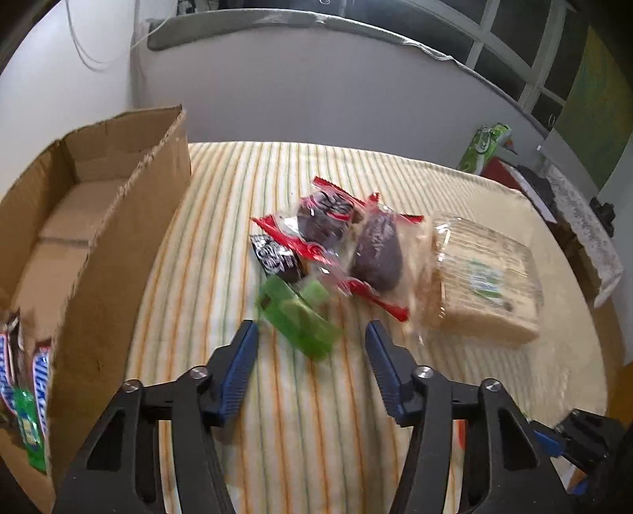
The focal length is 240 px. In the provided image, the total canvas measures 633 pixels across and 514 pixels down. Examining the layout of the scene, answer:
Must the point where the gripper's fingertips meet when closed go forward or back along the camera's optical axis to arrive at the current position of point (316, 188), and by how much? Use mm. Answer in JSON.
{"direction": "forward", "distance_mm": 43}

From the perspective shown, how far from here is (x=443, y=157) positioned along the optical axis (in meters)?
0.729

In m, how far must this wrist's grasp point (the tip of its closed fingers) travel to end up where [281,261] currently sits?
0.040

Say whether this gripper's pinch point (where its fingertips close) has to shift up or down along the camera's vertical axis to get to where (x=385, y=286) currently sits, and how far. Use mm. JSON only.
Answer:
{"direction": "up", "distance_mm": 22}

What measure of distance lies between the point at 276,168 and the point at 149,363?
0.176 metres

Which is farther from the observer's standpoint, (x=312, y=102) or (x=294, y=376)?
(x=312, y=102)

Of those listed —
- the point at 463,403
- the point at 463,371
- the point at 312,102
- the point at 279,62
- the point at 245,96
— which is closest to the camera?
the point at 463,403

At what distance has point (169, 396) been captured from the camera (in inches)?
2.56

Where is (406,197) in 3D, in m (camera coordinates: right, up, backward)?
(0.089, 0.062, -0.210)

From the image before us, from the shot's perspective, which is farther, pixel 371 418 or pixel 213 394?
pixel 371 418

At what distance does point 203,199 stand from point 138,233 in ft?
0.246

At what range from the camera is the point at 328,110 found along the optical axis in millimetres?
568

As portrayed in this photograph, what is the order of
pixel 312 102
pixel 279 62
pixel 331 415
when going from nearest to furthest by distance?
pixel 331 415 < pixel 279 62 < pixel 312 102

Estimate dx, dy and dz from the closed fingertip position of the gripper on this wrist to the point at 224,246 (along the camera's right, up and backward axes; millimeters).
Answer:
(-53, 46, -14)

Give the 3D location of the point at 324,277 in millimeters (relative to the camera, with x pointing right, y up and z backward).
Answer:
(7, -7, -123)

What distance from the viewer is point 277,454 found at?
83 mm

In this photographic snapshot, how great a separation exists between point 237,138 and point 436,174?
55.1 centimetres

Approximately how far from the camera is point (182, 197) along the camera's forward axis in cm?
16.1

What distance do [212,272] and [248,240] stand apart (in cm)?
3.1

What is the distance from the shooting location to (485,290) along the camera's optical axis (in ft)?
0.401

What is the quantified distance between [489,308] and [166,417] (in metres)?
0.166

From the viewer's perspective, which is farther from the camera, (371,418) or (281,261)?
(281,261)

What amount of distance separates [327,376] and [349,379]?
0.011m

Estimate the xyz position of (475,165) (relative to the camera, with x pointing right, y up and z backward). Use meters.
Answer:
(0.587, 0.349, -0.675)

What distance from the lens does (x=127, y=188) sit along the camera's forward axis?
77 millimetres

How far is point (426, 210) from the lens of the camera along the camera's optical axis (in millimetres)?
204

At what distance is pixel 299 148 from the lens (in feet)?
0.732
